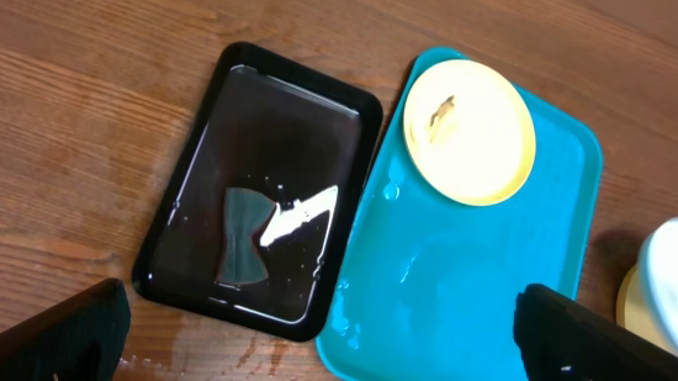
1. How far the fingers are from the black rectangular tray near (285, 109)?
37.7 cm
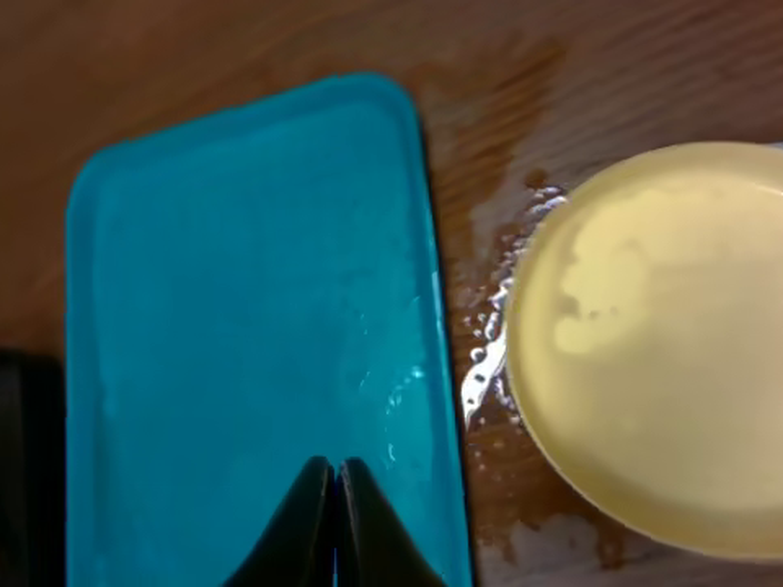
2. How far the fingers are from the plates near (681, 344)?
24.6 cm
